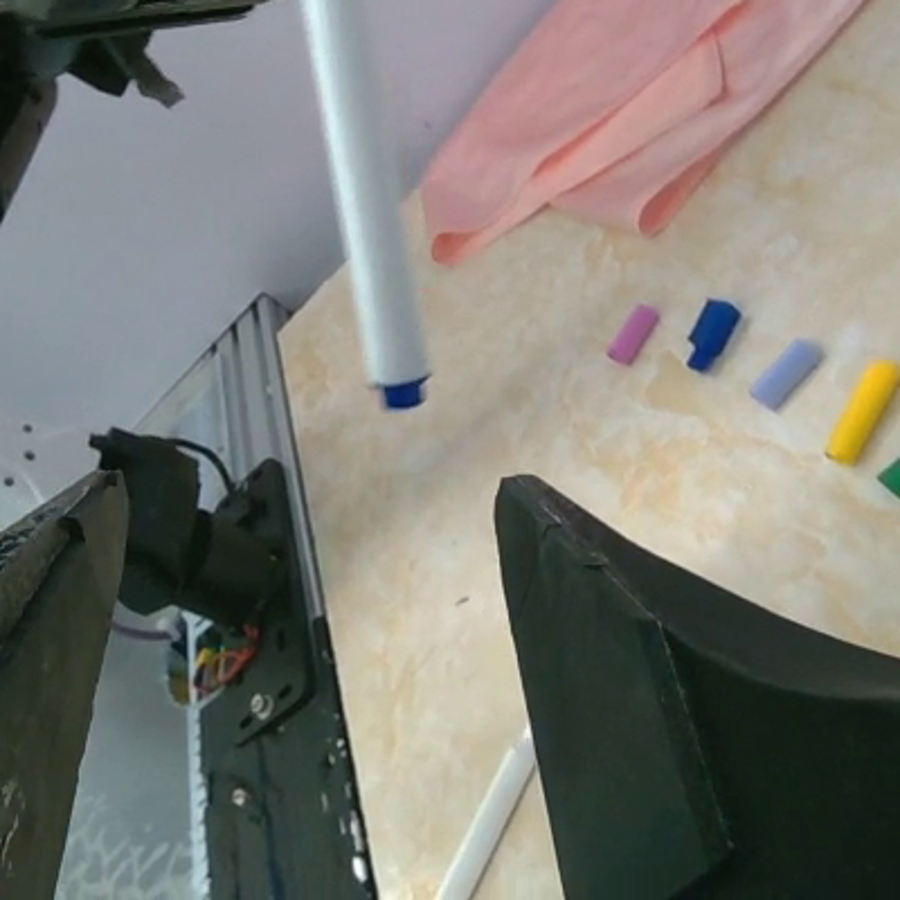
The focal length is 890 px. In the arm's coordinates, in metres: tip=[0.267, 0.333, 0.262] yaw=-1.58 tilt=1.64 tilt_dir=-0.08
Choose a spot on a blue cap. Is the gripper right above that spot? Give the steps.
Blue cap: pixel (406, 394)
Going straight down, the gripper lands at: (885, 831)
Gap right in the image: about 0.024 m, after correcting for the viewing angle (in raw pixels, the point is left of the landing spot)
Gap up in the image: about 0.002 m
Image right, in the arm's axes = (cos(yaw), sin(yaw)) = (cos(-1.58), sin(-1.58)) = (-0.009, -1.000)
Image up, in the arm's axes = (-sin(yaw), cos(yaw)) = (1.000, -0.009)
Move = gap right * image right + gap up * image up = 0.024 * (-0.009, -1.000) + 0.002 * (1.000, -0.009) = (0.002, -0.024) m
Goal = tip + move = (0.267, 0.333) + (0.002, -0.024) = (0.269, 0.309) m
Length of the move = sqrt(0.002^2 + (-0.024)^2) = 0.024 m
Lined up (within 0.02 m)? 0.024 >= 0.02, so no
